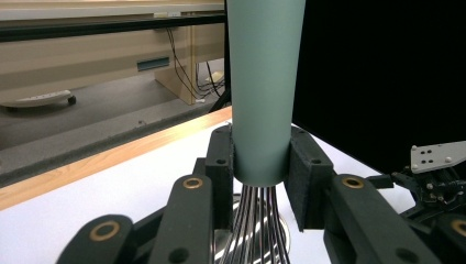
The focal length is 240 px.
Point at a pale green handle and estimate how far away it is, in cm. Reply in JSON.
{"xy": [264, 20], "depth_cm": 7.1}
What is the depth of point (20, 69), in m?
1.109
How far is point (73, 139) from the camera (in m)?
1.443
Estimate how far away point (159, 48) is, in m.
1.496
